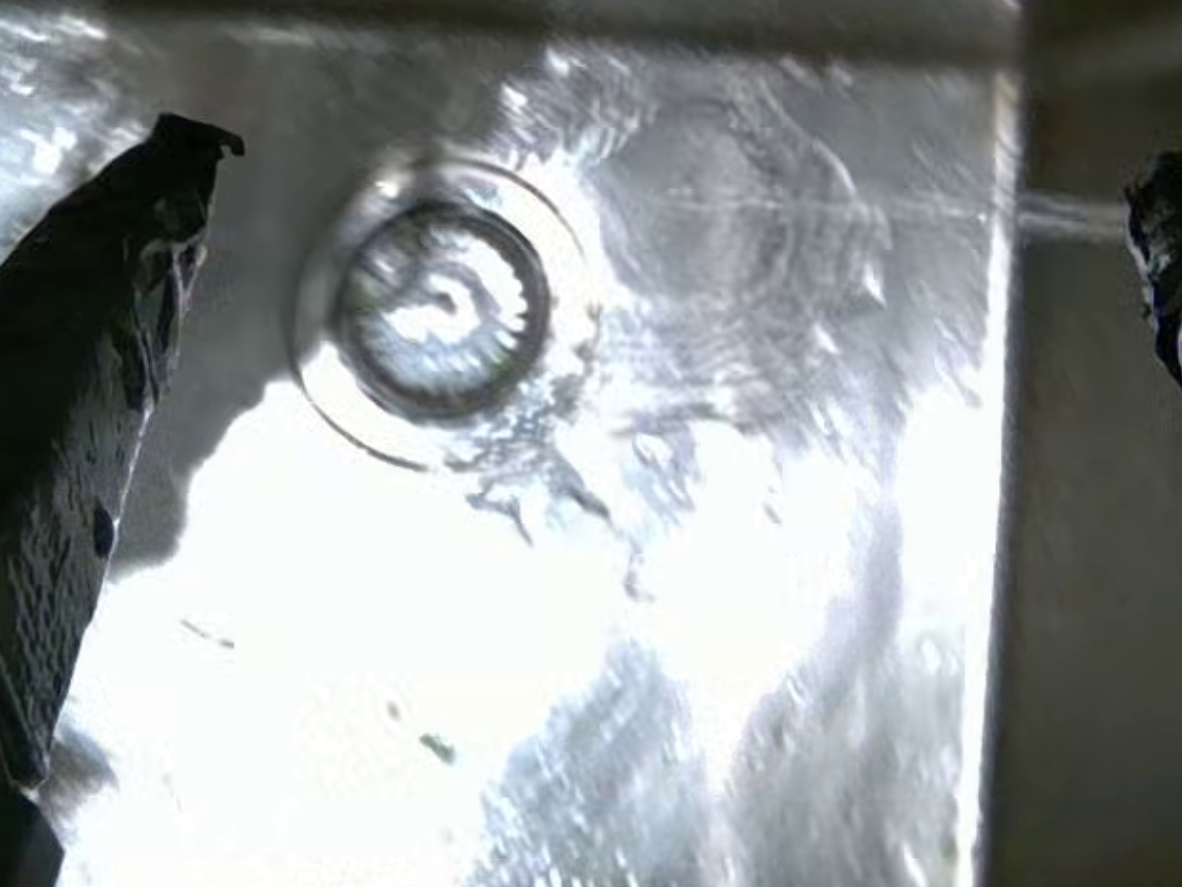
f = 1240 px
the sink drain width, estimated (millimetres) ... 111
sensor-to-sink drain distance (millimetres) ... 468
